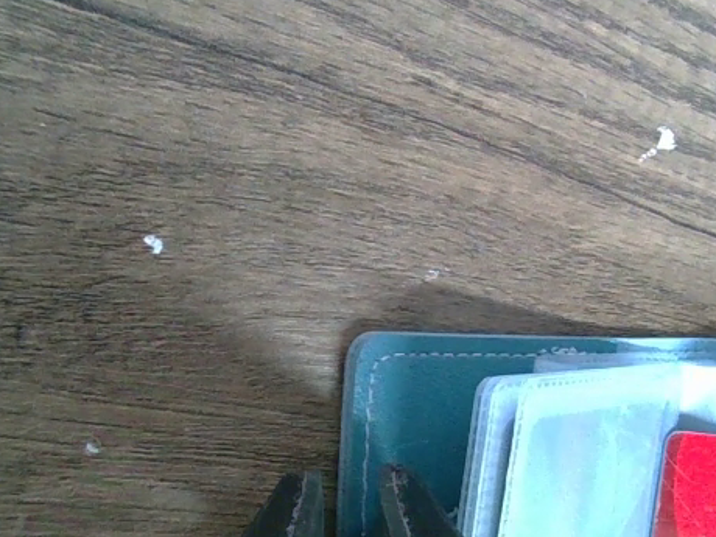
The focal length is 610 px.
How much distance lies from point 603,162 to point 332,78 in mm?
62

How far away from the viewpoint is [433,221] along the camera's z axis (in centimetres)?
10.8

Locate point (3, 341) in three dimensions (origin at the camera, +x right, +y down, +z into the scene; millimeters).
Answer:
(-46, 10, 78)

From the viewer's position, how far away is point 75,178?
0.082 meters

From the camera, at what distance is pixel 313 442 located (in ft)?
0.321

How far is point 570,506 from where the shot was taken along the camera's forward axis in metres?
0.100

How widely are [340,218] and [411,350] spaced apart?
0.025 m

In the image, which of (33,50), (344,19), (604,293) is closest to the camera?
(33,50)

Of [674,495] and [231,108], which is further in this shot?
[674,495]

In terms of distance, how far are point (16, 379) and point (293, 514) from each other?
0.040 meters

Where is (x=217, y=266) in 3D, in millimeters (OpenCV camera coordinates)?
(-21, 0, 91)

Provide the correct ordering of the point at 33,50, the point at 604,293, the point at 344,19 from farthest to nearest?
1. the point at 604,293
2. the point at 344,19
3. the point at 33,50

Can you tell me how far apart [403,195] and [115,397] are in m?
0.056

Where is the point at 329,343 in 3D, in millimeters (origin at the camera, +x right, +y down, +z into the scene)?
(-5, 12, 99)

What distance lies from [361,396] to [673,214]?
3.38 inches

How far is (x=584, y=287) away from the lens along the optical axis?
12.4 centimetres

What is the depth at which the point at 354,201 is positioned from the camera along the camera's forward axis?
0.101 metres

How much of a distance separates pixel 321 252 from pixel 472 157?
0.113ft

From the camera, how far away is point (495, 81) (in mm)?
114

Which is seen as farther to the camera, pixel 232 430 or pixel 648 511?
pixel 648 511

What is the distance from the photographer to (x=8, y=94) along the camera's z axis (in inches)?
3.08

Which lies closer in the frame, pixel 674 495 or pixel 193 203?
pixel 193 203

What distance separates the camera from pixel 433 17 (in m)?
0.108
